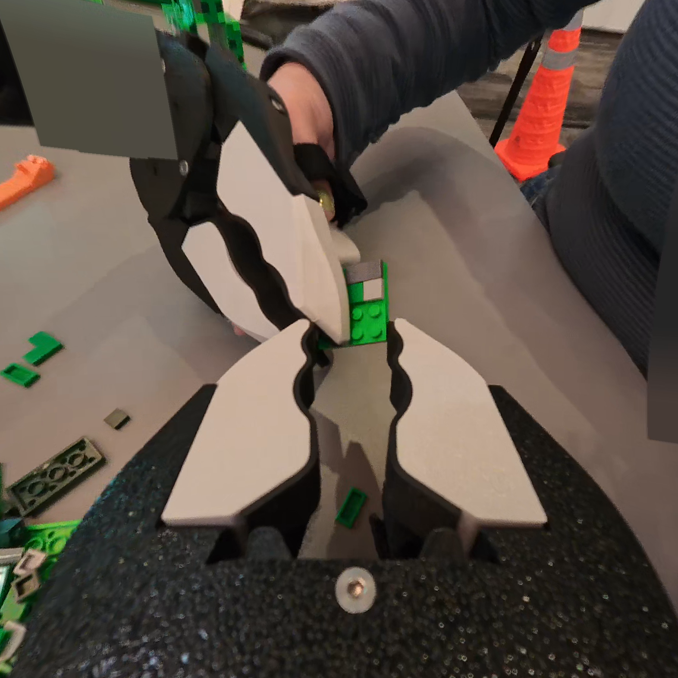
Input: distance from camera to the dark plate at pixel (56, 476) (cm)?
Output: about 15.5 cm
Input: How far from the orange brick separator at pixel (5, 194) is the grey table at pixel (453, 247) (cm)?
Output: about 33.1 cm
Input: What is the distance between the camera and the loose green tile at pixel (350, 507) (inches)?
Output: about 6.1 in
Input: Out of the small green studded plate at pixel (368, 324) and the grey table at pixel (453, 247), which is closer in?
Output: the small green studded plate
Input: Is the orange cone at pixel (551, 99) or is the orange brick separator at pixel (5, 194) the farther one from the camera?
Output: the orange cone
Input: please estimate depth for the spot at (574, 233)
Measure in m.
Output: about 0.260 m
